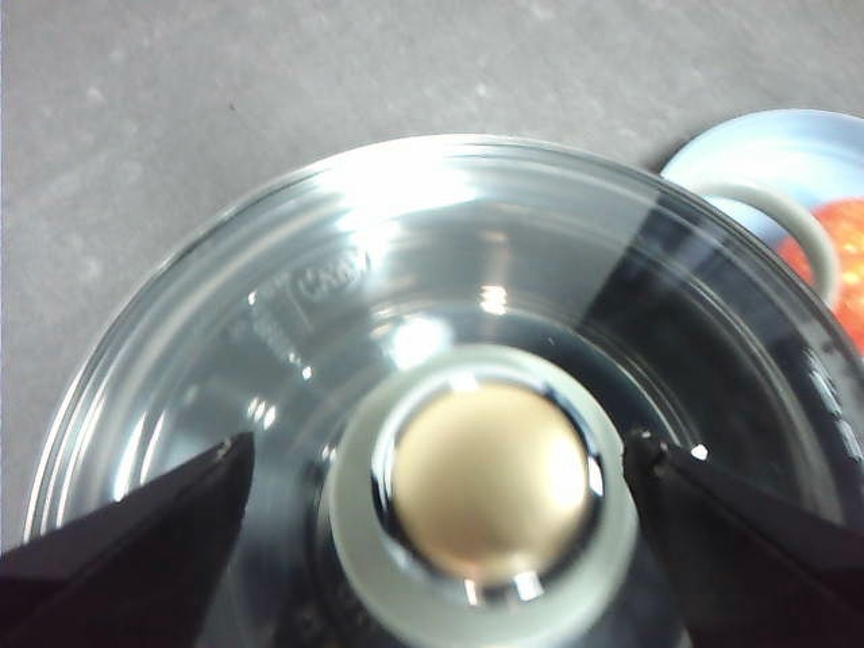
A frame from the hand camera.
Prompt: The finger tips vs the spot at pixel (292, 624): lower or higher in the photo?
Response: Higher.

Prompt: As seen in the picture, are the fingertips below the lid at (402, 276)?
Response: Yes.

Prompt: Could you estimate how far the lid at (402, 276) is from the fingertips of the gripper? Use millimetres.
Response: Approximately 111 mm.

